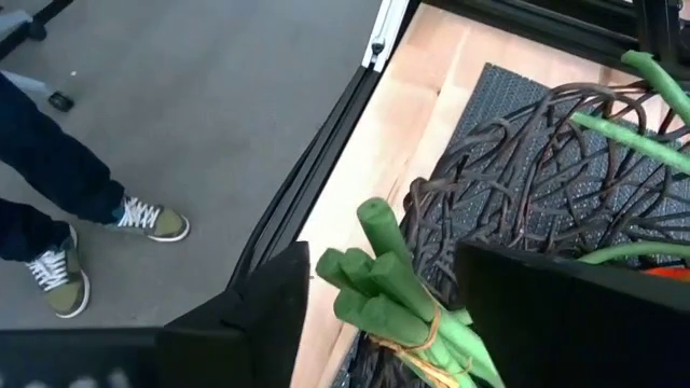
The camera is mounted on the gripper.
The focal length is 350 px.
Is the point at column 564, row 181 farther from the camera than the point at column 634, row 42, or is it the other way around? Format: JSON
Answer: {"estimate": "point at column 634, row 42"}
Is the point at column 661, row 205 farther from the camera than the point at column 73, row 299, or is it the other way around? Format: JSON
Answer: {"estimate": "point at column 73, row 299"}
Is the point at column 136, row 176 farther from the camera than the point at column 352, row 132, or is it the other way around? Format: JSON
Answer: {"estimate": "point at column 136, row 176"}
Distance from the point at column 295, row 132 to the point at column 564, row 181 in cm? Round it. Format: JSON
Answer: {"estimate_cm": 110}
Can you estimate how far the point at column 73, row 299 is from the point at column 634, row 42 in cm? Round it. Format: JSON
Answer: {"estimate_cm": 128}
